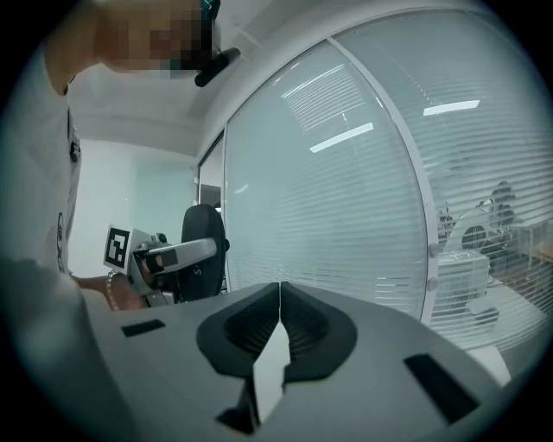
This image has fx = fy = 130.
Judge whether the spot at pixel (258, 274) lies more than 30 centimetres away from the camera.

Yes

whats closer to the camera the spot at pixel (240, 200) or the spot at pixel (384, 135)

The spot at pixel (384, 135)

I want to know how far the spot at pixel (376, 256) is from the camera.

33.3 centimetres

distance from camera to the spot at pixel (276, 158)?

62.8 centimetres

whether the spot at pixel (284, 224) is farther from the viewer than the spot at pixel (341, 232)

Yes

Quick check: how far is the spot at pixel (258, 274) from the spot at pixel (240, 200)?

47.2 centimetres

